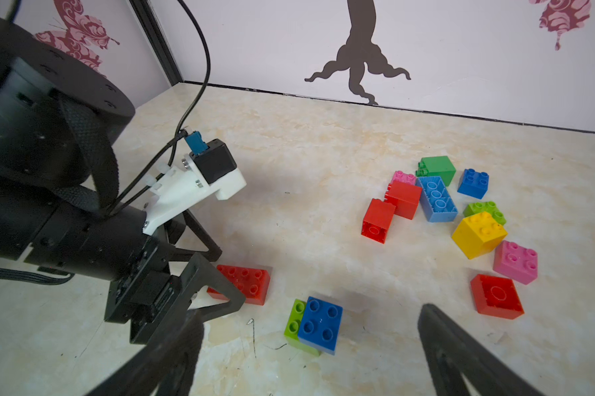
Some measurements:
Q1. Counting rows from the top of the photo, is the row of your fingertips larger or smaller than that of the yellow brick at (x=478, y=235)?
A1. larger

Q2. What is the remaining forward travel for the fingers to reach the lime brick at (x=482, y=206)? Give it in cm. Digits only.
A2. 19.4

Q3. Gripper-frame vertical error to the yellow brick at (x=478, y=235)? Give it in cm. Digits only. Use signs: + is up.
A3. -6.5

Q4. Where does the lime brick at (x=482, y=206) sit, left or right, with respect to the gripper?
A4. right

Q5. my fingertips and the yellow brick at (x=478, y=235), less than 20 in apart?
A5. yes

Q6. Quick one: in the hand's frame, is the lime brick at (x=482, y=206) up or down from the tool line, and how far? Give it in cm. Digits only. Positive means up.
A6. -5.8

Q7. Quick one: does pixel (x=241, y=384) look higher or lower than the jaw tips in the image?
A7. lower

